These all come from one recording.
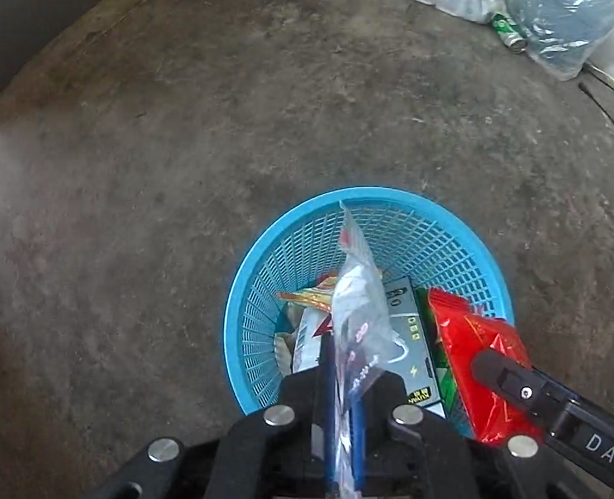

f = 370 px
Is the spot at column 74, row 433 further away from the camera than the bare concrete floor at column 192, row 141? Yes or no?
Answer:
no
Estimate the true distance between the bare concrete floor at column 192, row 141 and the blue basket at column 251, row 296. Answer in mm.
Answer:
About 355 mm, straight-line.
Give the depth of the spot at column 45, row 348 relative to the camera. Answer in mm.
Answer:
Approximately 432 mm.
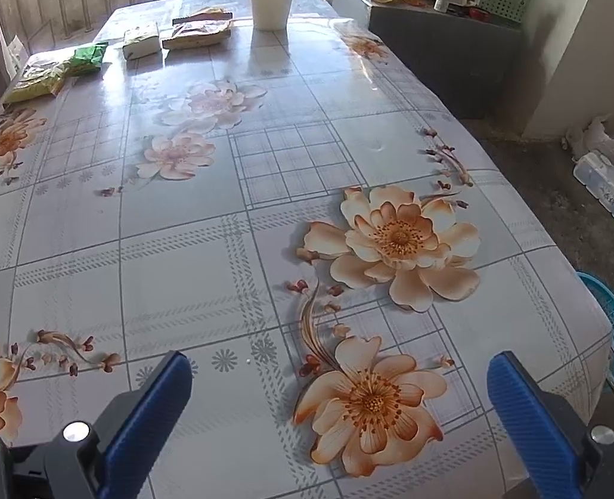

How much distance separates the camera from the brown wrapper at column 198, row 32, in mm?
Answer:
It's roughly 429 mm from the lens.
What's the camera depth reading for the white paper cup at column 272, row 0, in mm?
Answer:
Looks like 438 mm.
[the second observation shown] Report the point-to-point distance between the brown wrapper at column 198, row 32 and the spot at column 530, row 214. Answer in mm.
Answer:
roughly 468 mm
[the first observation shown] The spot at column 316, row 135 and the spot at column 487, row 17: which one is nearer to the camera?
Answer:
The spot at column 316, row 135, it seems.
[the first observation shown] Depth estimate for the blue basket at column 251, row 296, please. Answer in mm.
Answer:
Its depth is about 286 mm.
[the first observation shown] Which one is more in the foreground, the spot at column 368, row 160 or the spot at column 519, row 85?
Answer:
The spot at column 368, row 160 is nearer the lens.
